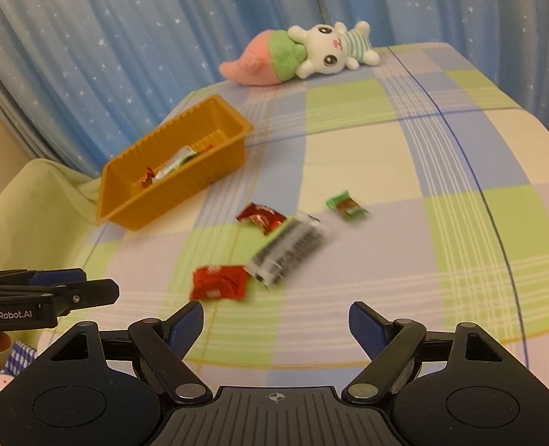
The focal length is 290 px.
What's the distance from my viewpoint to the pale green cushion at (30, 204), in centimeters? 97.2 centimeters
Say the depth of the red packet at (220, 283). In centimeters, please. 28.6 centimeters
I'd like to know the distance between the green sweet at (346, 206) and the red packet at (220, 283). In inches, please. 6.0 inches
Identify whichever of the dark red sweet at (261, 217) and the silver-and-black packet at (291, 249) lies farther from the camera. the dark red sweet
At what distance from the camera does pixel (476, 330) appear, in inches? 2.9 inches
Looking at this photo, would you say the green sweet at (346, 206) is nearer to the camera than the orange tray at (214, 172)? yes
